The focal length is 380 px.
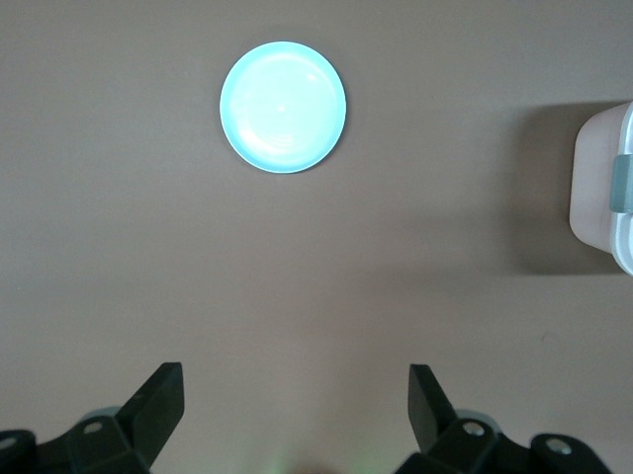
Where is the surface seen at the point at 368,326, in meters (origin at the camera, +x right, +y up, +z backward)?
(0.079, -0.139, -0.625)

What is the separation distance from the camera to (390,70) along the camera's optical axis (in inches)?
21.93

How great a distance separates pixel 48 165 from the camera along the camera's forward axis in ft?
1.976

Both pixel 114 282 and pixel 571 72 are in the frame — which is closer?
pixel 571 72

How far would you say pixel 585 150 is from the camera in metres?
0.521

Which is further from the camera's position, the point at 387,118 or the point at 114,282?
the point at 114,282

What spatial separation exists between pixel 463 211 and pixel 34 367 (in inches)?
30.40

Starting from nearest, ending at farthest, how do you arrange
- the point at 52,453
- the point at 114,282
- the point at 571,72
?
1. the point at 52,453
2. the point at 571,72
3. the point at 114,282

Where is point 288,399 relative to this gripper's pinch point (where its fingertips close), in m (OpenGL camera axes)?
(-0.043, -0.209, -0.490)

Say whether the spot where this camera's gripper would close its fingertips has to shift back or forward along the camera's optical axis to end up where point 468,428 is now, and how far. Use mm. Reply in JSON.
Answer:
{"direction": "back", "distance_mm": 59}

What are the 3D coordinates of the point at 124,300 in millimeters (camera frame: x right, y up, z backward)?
(-326, -99, -636)

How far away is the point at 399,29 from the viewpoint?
54.7 centimetres

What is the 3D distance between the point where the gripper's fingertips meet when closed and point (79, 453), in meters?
0.086

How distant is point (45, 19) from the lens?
0.566 meters

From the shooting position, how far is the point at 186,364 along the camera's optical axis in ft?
2.137

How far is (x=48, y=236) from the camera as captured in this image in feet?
2.042

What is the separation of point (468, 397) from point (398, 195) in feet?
1.186

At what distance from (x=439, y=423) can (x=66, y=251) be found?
0.683 m

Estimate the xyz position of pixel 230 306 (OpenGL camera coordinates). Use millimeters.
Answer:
(-146, -107, -629)

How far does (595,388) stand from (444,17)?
63.3 centimetres

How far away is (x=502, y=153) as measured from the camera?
0.570m

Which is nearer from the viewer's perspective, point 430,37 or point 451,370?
point 430,37

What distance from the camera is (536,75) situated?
549mm

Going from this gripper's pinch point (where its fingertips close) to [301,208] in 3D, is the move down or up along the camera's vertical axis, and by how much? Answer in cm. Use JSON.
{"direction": "up", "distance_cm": 11.3}

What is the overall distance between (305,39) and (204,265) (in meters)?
0.377

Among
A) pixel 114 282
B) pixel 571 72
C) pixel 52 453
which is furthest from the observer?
pixel 114 282

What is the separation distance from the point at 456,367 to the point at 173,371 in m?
0.586
